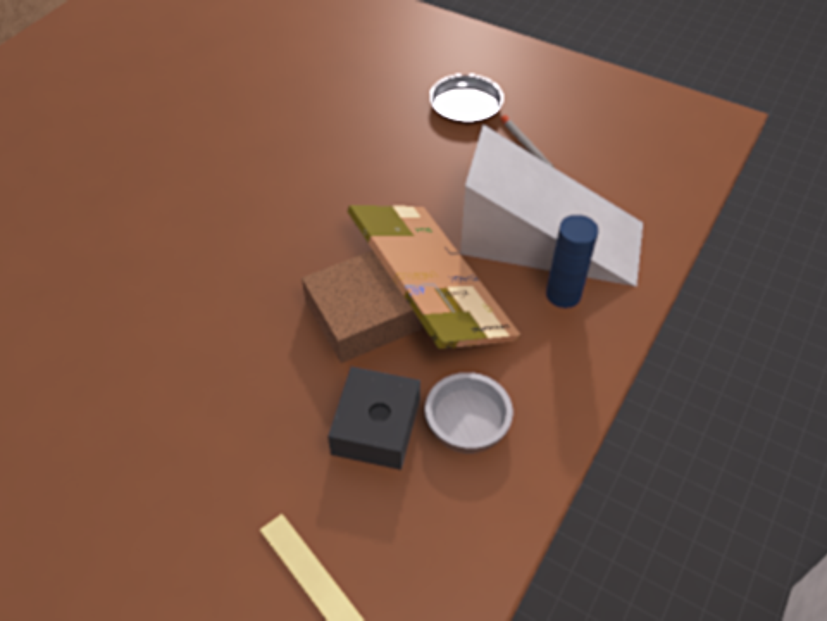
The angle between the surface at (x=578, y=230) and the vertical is 90°.
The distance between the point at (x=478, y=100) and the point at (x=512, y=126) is 6cm.
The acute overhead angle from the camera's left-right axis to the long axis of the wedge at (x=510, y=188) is 14°.
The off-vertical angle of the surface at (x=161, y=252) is 90°.
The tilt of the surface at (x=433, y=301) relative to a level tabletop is 27°.
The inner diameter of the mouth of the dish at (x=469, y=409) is 6cm.
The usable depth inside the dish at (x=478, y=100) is 1cm.
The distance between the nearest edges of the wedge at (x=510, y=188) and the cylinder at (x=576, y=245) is 1cm.
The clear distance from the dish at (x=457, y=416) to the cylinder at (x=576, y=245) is 11cm.
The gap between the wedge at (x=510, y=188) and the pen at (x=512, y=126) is 4cm.
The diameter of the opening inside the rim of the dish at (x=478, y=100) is 7cm.
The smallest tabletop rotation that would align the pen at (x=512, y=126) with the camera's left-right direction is 62°.
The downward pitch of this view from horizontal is 52°.
